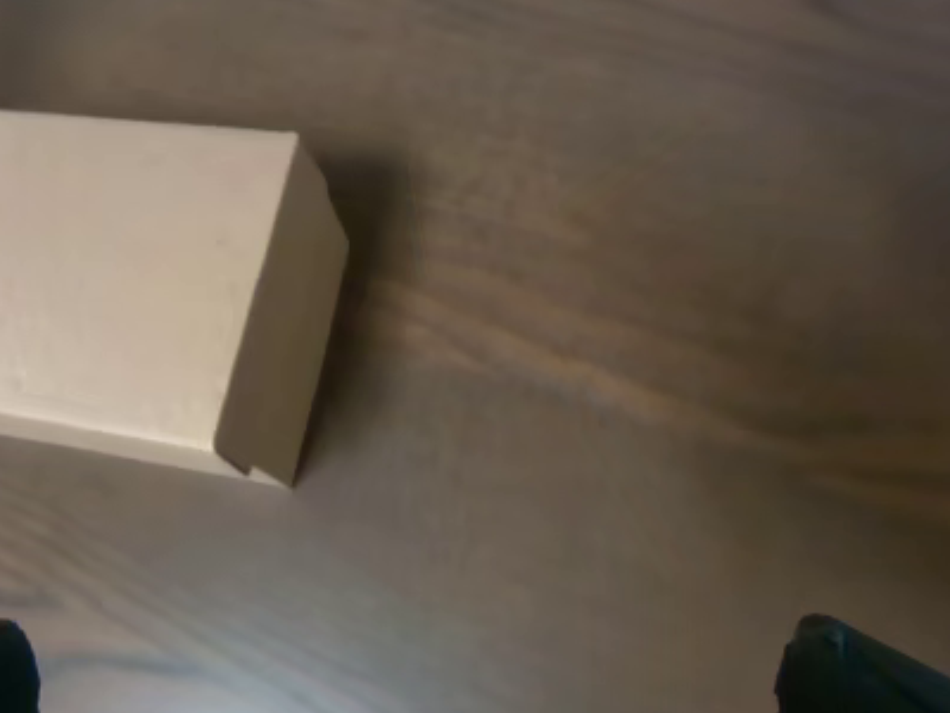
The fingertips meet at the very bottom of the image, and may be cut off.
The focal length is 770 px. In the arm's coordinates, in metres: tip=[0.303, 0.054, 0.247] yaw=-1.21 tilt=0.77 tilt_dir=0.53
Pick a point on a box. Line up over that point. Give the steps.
Box: pixel (81, 291)
Going straight down, the gripper lands at: (495, 668)
Error right in the image ≈ -0.155 m
Error up in the image ≈ 0.141 m
Image right, in the arm's axes = (cos(yaw), sin(yaw)) = (cos(-1.21), sin(-1.21)) = (0.353, -0.936)
Image up, in the arm's axes = (-sin(yaw), cos(yaw)) = (0.936, 0.353)
Move = error right · image right + error up · image up = -0.155 · (0.353, -0.936) + 0.141 · (0.936, 0.353) = (0.077, 0.195) m
Target = tip + move = (0.303, 0.054) + (0.077, 0.195) = (0.380, 0.249) m
Length of the move = √(0.077² + 0.195²) = 0.210 m
Lined up to begin with (within 0.02 m)? 0.210 ≥ 0.02, so no
